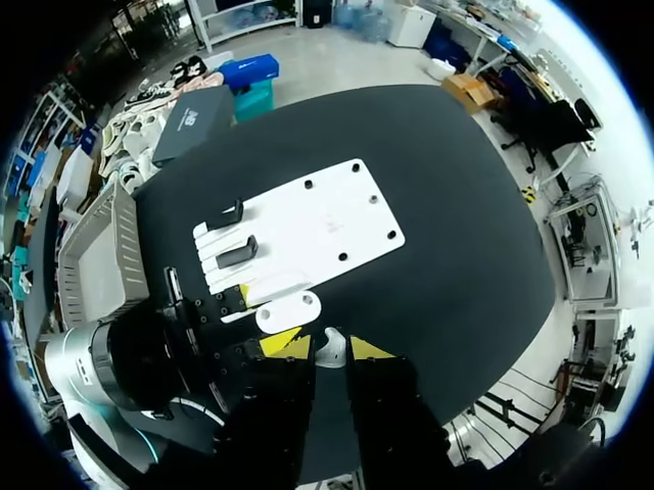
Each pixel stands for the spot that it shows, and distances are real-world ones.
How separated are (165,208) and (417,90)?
0.622m

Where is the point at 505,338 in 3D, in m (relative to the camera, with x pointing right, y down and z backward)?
(0.352, 0.167, -0.308)

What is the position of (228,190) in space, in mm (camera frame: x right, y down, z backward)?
(-171, -110, -317)

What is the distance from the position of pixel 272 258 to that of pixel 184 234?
0.169 meters

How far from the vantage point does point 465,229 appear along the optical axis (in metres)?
0.332

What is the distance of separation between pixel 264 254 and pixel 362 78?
186.7 centimetres

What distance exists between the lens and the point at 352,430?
270mm

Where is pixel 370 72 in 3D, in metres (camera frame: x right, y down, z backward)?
(0.342, -1.617, -1.362)

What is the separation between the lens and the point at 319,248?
303mm

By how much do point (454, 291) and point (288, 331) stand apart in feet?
0.938

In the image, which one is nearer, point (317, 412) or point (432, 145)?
point (317, 412)

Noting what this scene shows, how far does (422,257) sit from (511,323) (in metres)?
0.265

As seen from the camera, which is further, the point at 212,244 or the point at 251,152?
the point at 251,152

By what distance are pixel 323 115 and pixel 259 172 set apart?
0.169 meters

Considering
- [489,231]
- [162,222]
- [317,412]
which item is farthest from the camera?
[489,231]

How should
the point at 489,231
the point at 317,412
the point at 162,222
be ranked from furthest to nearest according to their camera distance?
the point at 489,231 > the point at 162,222 > the point at 317,412

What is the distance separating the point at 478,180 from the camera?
1.158ft

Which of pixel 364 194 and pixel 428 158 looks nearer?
pixel 364 194

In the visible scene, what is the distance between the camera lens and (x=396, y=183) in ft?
1.099

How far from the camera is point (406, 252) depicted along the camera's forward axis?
318 mm

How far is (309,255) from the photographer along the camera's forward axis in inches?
11.83

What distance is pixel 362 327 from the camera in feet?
0.976

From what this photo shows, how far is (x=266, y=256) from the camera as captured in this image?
0.296m
